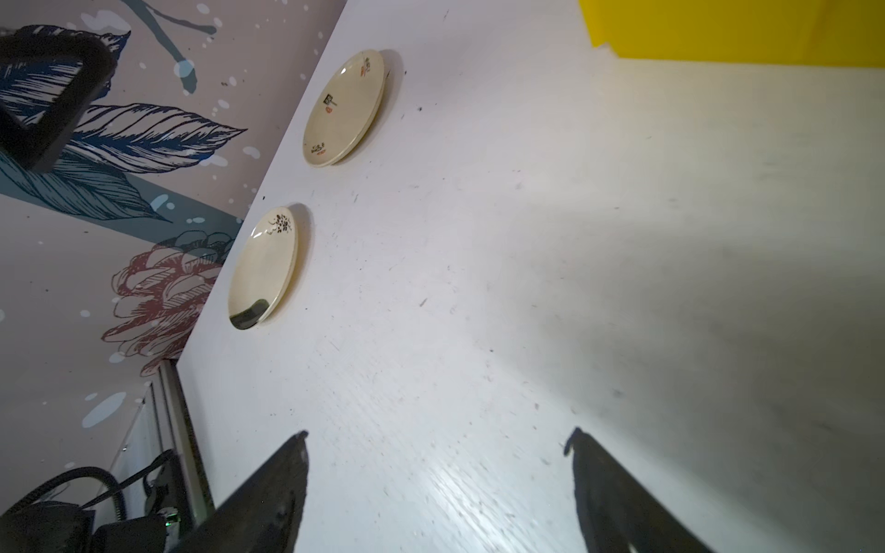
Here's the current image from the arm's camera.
**alignment move for the yellow bin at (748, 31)?
a. 5.6 inches right and 4.6 inches down b. 5.6 inches left and 4.6 inches down c. 5.6 inches left and 4.6 inches up d. 5.6 inches right and 4.6 inches up**
d

**Is the yellow bin beyond where the jaws end up after a 2 inches advance along their pointing direction?
a. Yes b. No**
a

